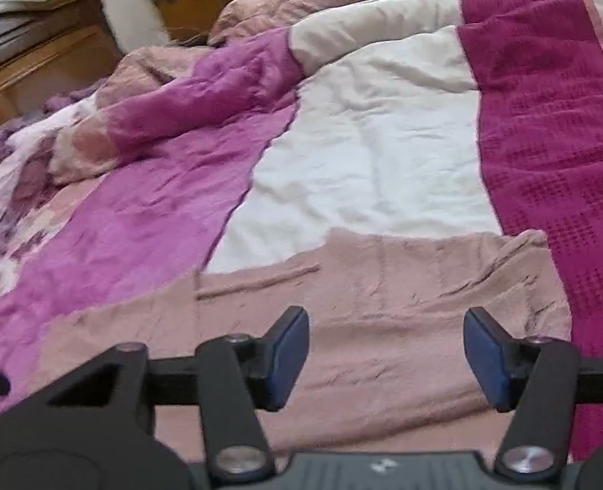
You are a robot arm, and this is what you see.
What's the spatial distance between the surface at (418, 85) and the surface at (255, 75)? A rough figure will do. 12 in
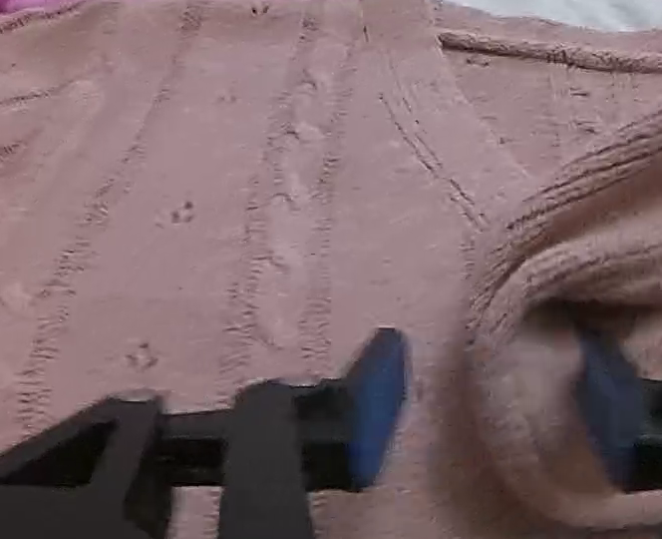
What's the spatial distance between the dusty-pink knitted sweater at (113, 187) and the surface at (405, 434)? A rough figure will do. 5 in
